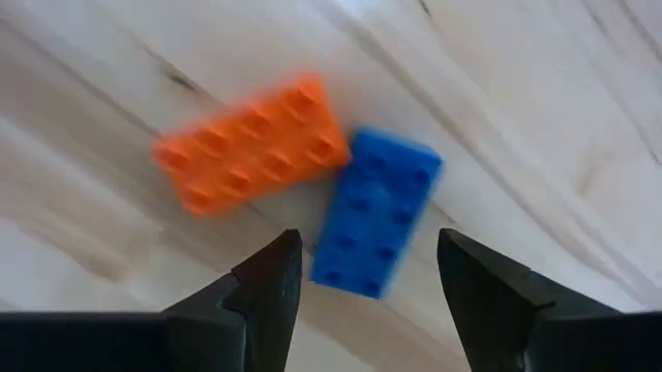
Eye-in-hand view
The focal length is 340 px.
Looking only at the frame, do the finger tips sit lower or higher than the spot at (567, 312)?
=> higher
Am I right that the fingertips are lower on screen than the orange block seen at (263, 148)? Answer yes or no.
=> yes
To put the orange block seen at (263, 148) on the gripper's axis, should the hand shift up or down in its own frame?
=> up
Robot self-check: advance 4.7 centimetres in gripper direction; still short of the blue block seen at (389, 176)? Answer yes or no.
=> no
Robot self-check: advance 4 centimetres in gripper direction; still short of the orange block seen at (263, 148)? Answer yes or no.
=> no
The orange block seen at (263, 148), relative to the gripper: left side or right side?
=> left
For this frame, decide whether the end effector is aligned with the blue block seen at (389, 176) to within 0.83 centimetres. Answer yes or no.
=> no
